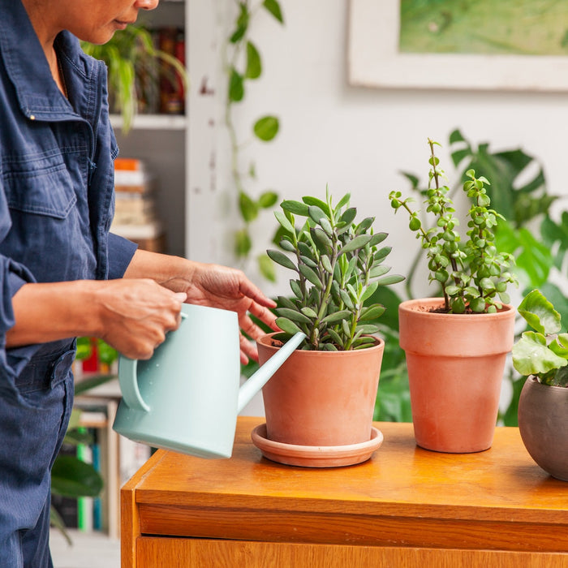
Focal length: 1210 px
Operator: how far away is the terracotta saucer at (316, 451) from the camera in this shot
Robot: 1.56m
Operator: What distance is the terracotta pot at (453, 372) from the camera at?
Robot: 1.61m
Operator: How far is the potted plant at (458, 320) from the terracotta saucer at (316, 451)?
Robot: 0.26m
